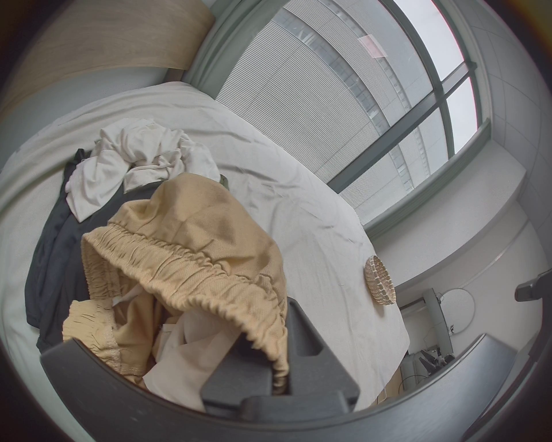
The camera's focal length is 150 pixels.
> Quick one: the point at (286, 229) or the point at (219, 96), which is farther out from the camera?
The point at (219, 96)
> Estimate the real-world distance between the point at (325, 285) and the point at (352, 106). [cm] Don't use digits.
One hundred thirty-eight centimetres
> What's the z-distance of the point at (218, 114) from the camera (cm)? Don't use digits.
Sixty-four centimetres
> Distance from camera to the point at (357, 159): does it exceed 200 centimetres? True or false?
False
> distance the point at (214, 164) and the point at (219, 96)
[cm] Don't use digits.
Ninety-eight centimetres
